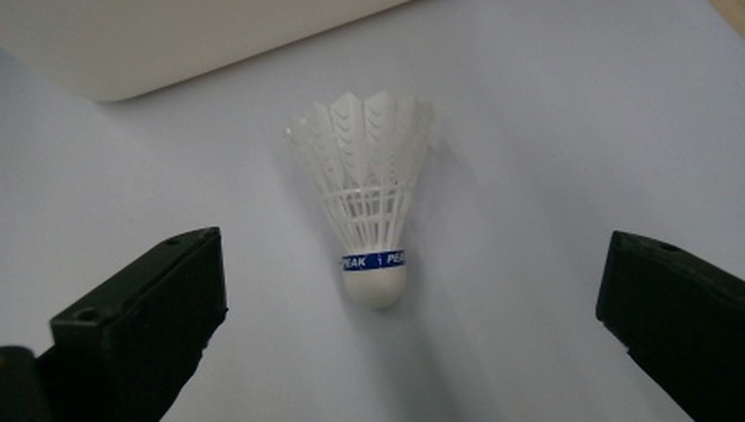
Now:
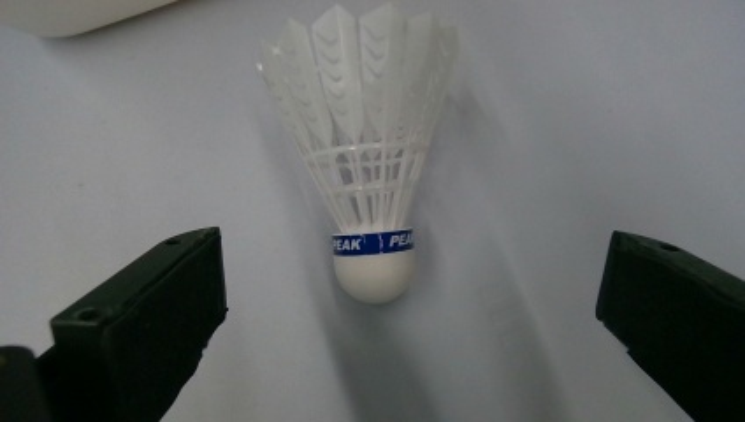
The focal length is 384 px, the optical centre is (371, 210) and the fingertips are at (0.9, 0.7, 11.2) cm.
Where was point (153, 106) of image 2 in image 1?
[191, 155]
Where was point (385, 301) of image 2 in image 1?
[384, 306]
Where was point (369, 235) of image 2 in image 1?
[371, 254]
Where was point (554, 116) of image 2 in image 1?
[515, 160]
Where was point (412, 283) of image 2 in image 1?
[404, 292]
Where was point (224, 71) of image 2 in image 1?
[250, 128]
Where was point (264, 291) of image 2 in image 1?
[284, 302]
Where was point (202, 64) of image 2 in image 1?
[232, 122]
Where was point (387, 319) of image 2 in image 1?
[385, 321]
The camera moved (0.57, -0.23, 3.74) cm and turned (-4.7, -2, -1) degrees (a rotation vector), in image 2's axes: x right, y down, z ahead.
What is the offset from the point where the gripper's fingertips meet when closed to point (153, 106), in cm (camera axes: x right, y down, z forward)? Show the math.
Match in image 1: (191, 155)
Lens distortion: small
Without the rotation = (191, 155) rotated by (4.7, 2, 1) degrees = (206, 120)
Parallax in x = 206 - 153 = 53 px
Pixels from centre = 206 - 371 = -165 px
Depth = (focal length × move right - pixels from centre × move ahead) / parallax = (384 × 0.57 - (-165) × 3.74) / 53 = (218.88 - (-617.1)) / 53 = 835.98 / 53 = 15.8 cm
Right of the camera = (x - centre x) × depth / focal length = (153 - 371) × 15.8 / 384 = -9.0 cm
Down from the camera = (y - centre y) × depth / focal length = (106 - 210) × 15.8 / 384 = -4.3 cm
Offset = (right, down, depth) - fingertips = (-9.0, -4.3, 15.8) - (0.9, 0.7, 11.2) = (-9.9, -5.0, 4.6) cm
Is that point where the fingertips would close? no
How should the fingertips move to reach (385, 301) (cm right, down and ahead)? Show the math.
Match in image 1: (384, 306)
Lens distortion: small
Without the rotation = (384, 306) rotated by (4.7, 2, 1) degrees = (396, 274)
Parallax in y = 274 - 301 = -27 px
Pixels from centre = 274 - 210 = 64 px
Depth = (focal length × move down - pixels from centre × move ahead) / parallax = (384 × (-0.23) - 64 × 3.74) / (-27) = (-88.32 - 239.36) / (-27) = -327.68 / (-27) = 12.1 cm
Right of the camera = (x - centre x) × depth / focal length = (385 - 371) × 12.1 / 384 = 0.4 cm
Down from the camera = (y - centre y) × depth / focal length = (301 - 210) × 12.1 / 384 = 2.9 cm
Offset = (right, down, depth) - fingertips = (0.4, 2.9, 12.1) - (0.9, 0.7, 11.2) = (-0.5, 2.2, 0.9) cm
Is that point where the fingertips would close? no
